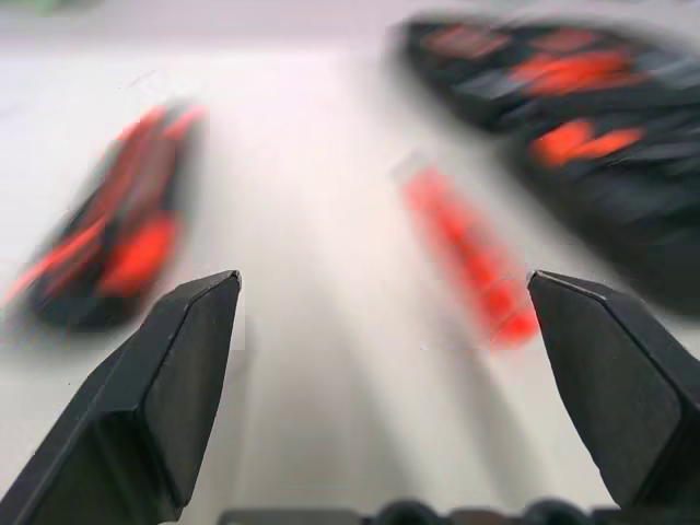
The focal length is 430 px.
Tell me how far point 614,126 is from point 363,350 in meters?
0.181

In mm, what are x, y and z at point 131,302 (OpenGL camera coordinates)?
(-69, -12, -137)

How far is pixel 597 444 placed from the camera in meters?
0.075

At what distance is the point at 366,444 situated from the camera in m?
0.117

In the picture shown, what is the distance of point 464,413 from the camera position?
0.125 m

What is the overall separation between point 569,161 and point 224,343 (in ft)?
0.587

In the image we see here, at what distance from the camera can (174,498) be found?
2.64 inches

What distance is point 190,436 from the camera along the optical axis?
2.82 inches

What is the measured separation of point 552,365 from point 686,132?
0.654ft

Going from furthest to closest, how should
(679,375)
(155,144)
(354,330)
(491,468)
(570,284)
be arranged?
(155,144), (354,330), (491,468), (570,284), (679,375)

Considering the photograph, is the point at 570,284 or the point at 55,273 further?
the point at 55,273

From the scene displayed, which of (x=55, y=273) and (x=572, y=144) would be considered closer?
(x=55, y=273)

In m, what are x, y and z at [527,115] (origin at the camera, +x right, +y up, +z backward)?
(0.095, 0.080, -0.228)

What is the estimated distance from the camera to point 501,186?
213 mm

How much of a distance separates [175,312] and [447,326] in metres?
0.099

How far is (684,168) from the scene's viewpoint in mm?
191

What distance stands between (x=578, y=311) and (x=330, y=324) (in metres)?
0.081

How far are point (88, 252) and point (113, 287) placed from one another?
1.5 centimetres

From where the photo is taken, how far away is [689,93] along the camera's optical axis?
0.244 m

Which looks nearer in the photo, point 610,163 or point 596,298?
point 596,298

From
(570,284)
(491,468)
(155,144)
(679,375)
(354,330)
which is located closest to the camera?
(679,375)

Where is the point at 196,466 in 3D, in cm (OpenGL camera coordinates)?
(-2.6, -3.5, -7.4)

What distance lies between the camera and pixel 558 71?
0.263 metres
